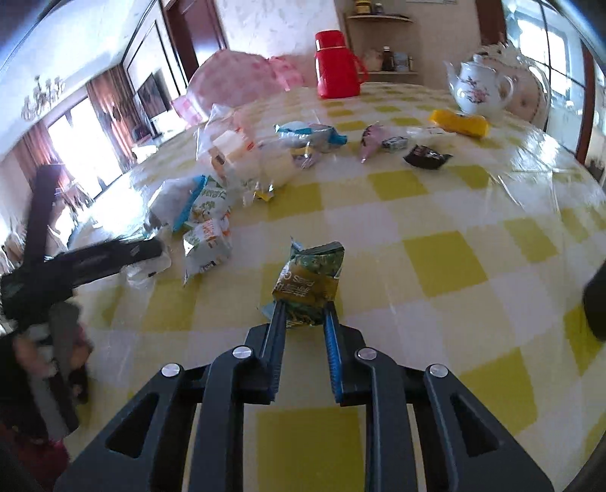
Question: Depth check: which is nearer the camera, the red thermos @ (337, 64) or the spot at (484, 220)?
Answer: spot at (484, 220)

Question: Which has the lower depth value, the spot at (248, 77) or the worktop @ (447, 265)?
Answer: worktop @ (447, 265)

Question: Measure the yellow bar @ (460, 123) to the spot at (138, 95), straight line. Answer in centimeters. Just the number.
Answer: 473.3

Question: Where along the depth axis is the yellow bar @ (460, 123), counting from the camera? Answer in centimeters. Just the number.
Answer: 29.0

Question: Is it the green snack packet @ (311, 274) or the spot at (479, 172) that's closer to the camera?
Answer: green snack packet @ (311, 274)

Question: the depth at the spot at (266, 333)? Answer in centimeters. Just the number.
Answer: 9.1

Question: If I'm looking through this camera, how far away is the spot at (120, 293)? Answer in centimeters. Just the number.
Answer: 19.6

